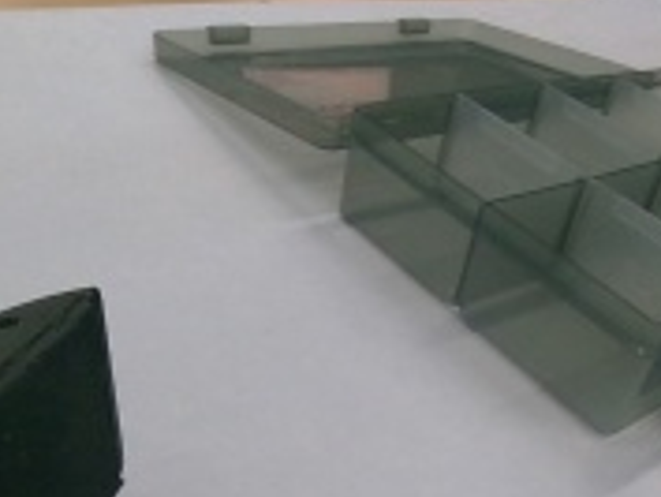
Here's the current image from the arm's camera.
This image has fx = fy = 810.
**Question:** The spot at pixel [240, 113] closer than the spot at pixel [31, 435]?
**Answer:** No.

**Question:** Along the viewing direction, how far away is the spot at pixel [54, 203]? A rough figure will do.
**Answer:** Maybe 27 cm.

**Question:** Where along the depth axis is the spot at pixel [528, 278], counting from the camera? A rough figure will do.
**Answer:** It's about 22 cm away.

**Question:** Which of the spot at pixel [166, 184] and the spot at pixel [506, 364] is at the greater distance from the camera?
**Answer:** Probably the spot at pixel [166, 184].

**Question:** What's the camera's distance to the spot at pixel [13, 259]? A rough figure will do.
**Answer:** Depth: 24 cm.

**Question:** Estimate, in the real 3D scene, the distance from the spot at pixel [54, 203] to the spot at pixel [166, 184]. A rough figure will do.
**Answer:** That's roughly 4 cm.

